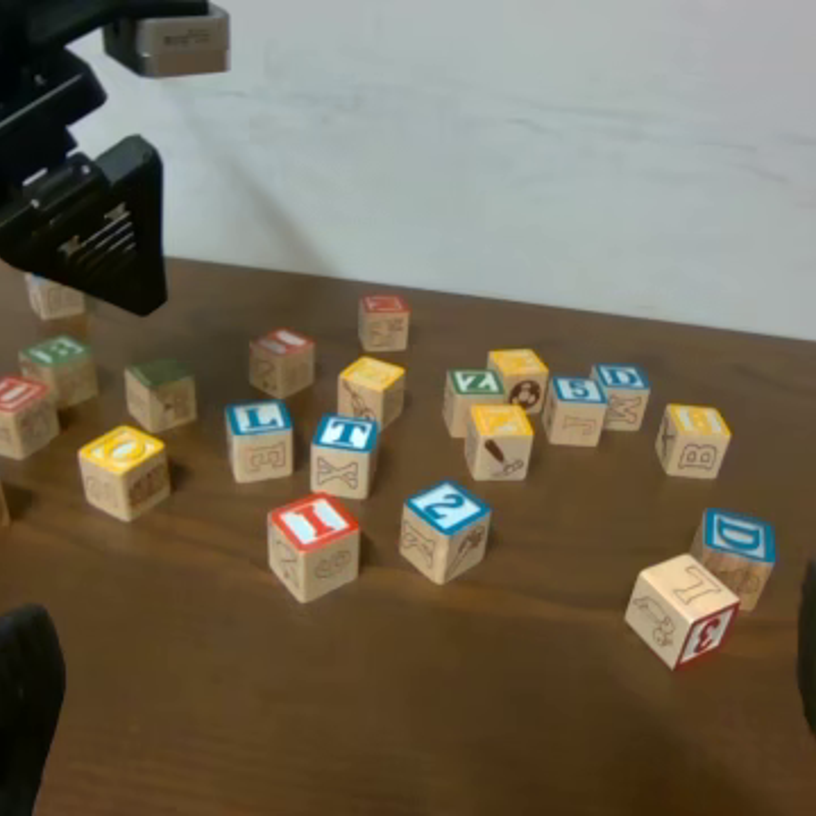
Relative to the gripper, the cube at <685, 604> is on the right.
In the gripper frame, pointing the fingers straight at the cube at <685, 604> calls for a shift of 11cm to the right and 13cm down.
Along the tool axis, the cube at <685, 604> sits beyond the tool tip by 17cm.
